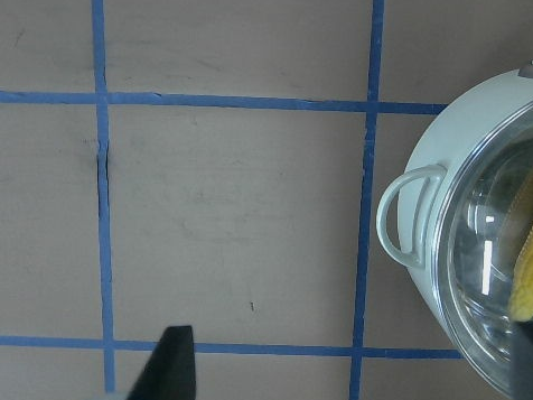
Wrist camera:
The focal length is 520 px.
How far must I push the gripper forward so the fingertips line up with the pot at 438,171 in cm?
19.1
Is the pot at 438,171 left or right of the robot hand?
right
